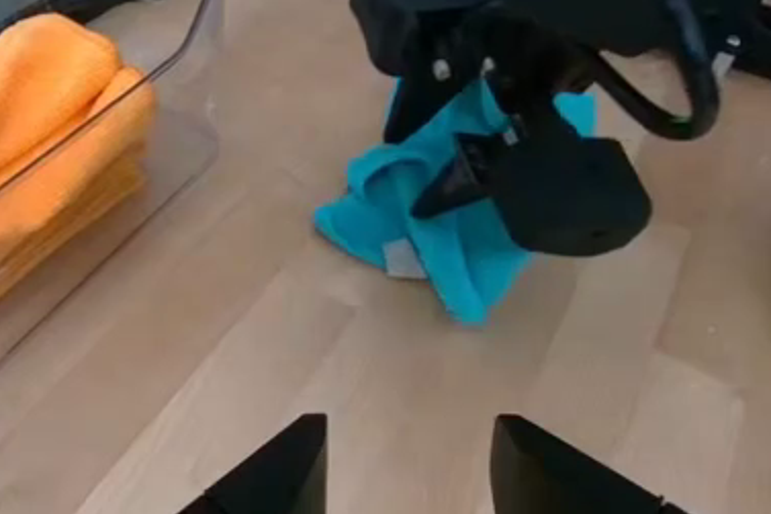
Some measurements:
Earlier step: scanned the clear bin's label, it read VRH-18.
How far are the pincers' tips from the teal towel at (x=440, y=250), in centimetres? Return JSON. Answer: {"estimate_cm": 23.4}
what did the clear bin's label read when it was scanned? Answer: The bin's label read VRH-18.
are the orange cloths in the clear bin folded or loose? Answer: folded
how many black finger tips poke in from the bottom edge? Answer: two
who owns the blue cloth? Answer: can't tell from the photo
